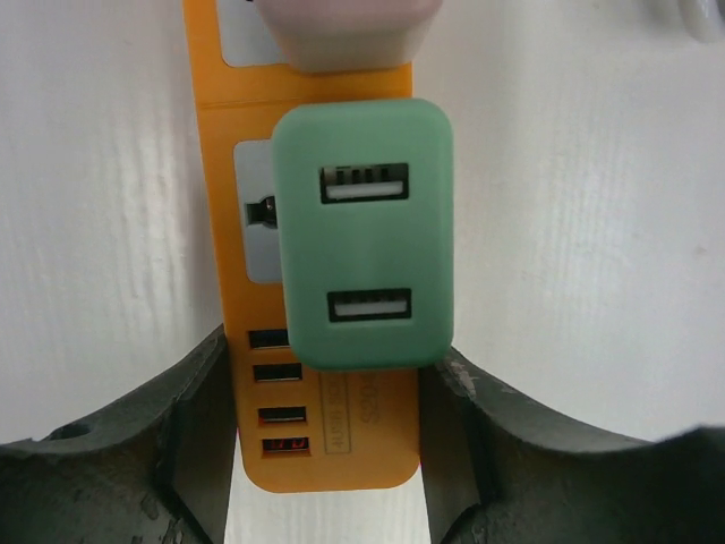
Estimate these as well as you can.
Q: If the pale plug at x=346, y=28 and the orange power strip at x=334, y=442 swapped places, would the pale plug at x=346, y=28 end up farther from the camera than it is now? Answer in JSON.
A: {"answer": "yes"}
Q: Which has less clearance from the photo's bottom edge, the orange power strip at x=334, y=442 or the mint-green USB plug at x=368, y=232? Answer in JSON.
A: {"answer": "the orange power strip"}
